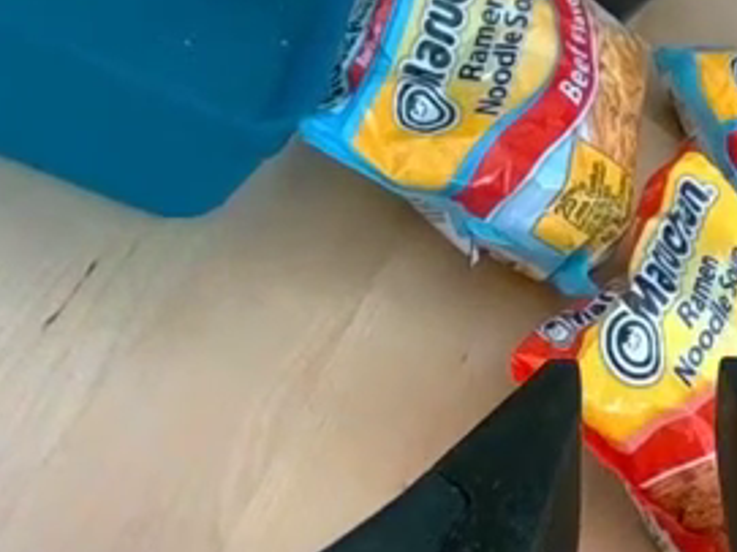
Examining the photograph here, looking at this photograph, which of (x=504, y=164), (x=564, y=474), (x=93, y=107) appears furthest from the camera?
(x=504, y=164)

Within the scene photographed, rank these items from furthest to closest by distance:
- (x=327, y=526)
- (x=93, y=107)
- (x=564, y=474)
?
(x=327, y=526)
(x=93, y=107)
(x=564, y=474)

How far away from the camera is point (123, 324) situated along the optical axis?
0.251 m

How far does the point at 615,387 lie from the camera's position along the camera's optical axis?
0.241m

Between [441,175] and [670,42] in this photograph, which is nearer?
[441,175]

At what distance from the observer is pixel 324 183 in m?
0.292

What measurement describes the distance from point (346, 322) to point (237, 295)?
0.107 ft

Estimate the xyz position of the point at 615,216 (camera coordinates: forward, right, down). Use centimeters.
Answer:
(28.2, 8.1, -2.0)

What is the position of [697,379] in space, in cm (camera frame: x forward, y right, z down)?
(25.2, 9.8, 3.1)

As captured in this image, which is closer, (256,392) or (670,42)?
(256,392)

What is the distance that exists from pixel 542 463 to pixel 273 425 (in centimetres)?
18.5

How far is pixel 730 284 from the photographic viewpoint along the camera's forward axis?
0.273 m

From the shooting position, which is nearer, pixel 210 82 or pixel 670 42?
pixel 210 82

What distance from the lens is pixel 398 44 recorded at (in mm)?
286

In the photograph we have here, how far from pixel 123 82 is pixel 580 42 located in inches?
6.30

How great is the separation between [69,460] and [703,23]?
346 mm

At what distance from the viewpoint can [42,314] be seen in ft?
0.803

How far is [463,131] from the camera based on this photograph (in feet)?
0.888

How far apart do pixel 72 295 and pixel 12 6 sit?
91 millimetres

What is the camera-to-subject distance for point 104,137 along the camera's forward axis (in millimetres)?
234

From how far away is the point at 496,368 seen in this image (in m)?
0.288

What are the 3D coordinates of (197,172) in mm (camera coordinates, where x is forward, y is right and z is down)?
(244, -43, -27)

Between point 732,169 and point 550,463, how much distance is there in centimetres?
29.6
